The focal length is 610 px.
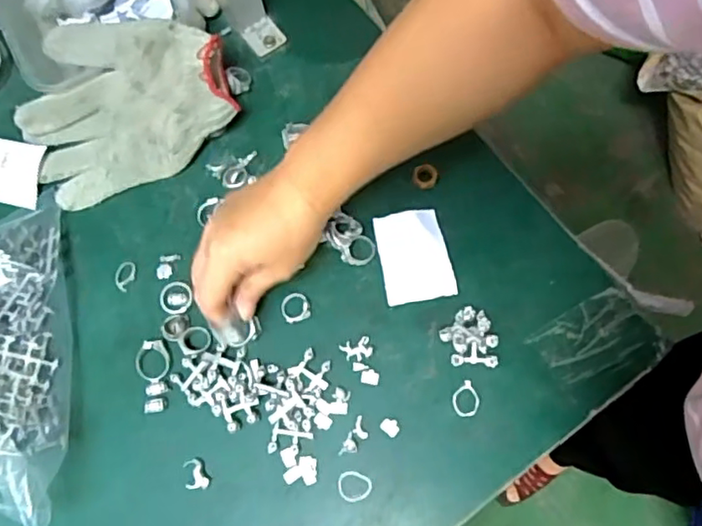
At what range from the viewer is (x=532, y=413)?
43.5cm

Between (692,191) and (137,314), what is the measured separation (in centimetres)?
107.5

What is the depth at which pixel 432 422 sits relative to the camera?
43.7 cm

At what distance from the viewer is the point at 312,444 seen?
437 mm

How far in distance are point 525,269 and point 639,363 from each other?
106 millimetres

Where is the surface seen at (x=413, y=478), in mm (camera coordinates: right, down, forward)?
(44, 152, 426)

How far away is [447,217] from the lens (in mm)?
481

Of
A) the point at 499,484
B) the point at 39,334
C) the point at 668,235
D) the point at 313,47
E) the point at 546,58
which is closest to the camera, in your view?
the point at 546,58

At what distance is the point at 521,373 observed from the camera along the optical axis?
0.440 meters

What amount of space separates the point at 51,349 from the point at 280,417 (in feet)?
0.630

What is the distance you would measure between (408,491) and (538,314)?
160 mm

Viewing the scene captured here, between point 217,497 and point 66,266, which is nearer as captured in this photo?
point 217,497

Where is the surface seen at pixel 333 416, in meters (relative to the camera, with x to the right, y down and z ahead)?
(-0.013, 0.112, 0.440)

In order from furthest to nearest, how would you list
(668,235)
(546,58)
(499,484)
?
(668,235)
(499,484)
(546,58)

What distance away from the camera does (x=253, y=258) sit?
40.0cm

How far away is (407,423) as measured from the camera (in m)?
0.437

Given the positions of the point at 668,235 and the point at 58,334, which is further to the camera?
the point at 668,235

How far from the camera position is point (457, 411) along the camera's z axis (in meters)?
0.439

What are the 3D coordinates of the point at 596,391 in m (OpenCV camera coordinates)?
(0.178, 0.094, 0.436)

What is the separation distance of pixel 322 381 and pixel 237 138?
0.717 feet

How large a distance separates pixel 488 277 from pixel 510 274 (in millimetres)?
17

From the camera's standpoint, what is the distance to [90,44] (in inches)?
18.98

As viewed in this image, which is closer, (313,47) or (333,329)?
(333,329)
